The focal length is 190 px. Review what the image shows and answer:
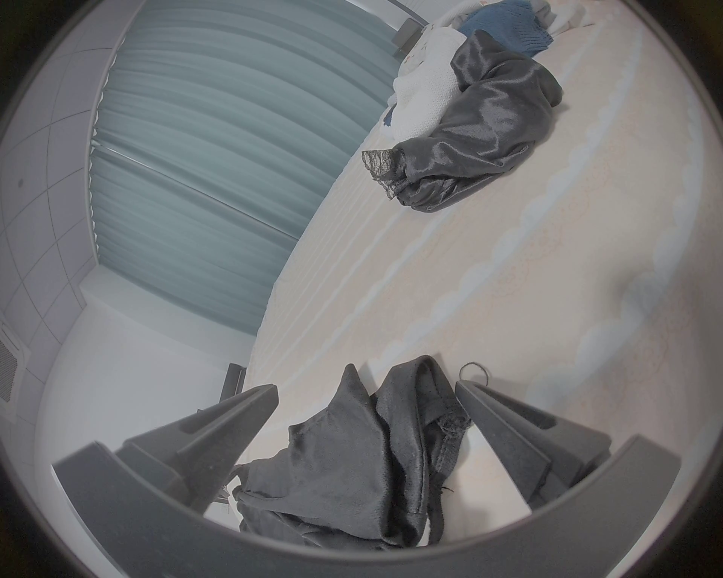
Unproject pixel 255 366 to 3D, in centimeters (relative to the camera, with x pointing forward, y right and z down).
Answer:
(80.9, -49.1, 36.0)

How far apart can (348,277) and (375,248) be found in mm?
64

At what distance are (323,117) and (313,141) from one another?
174mm

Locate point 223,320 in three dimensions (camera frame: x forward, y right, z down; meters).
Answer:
(2.069, -1.687, 0.385)

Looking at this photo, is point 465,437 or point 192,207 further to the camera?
point 192,207

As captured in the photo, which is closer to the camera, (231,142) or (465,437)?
(465,437)

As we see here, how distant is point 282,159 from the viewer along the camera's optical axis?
3.718ft

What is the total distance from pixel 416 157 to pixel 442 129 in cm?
3.8

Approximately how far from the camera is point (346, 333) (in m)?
0.229

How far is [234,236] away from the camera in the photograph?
1.448m

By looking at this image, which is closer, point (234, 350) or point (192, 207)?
point (192, 207)

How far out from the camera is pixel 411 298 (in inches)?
6.36

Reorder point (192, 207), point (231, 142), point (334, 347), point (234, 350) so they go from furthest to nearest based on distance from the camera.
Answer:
point (234, 350)
point (192, 207)
point (231, 142)
point (334, 347)

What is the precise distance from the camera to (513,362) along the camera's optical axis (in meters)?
0.079

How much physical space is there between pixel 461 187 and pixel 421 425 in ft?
0.593

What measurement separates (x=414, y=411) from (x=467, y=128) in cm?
20.9

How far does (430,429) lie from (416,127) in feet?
0.833

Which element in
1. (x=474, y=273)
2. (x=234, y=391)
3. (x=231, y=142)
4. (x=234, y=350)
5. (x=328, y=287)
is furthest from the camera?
(x=234, y=350)

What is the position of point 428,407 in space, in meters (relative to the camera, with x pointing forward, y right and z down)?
(0.092, 0.036, 0.063)

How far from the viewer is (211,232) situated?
138.3cm

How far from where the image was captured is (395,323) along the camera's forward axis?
0.165 meters

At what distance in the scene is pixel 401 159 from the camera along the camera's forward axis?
0.181 meters

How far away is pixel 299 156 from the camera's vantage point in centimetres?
113.8
